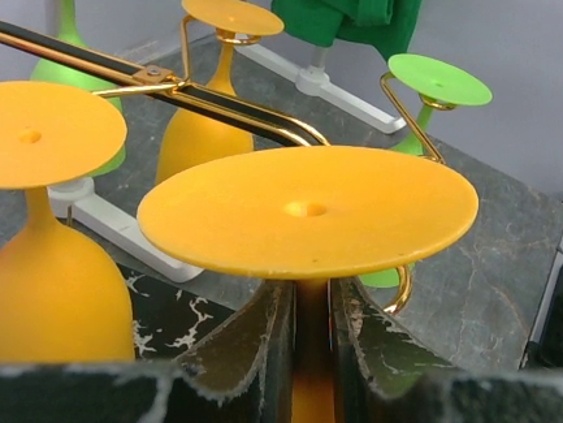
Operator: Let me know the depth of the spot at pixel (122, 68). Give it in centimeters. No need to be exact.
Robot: 29 centimeters.
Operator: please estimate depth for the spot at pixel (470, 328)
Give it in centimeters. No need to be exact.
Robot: 56 centimeters.
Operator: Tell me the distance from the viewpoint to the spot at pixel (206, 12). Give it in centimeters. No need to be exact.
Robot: 36 centimeters.
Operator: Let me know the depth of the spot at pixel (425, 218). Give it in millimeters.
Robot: 108 millimeters.
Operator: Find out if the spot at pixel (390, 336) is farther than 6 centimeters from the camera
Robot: Yes.
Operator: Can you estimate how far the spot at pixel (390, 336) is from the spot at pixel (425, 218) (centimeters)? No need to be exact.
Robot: 3 centimeters.
